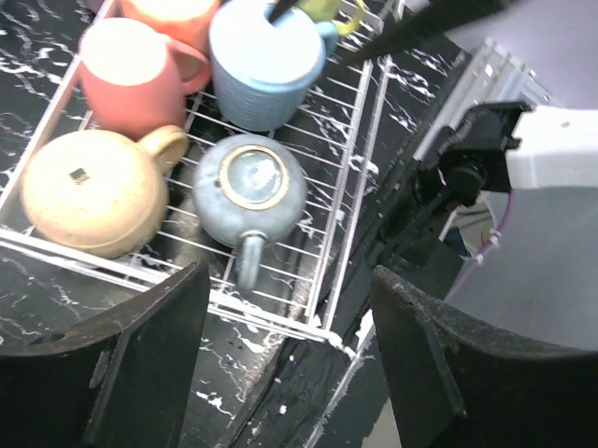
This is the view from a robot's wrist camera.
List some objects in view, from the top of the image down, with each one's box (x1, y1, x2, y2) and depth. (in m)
blue mug: [209, 0, 338, 132], 0.308 m
white wire dish rack: [0, 13, 387, 343], 0.404 m
orange mug: [79, 18, 210, 141], 0.262 m
beige mug: [21, 126, 188, 258], 0.251 m
gray mug: [193, 134, 306, 293], 0.280 m

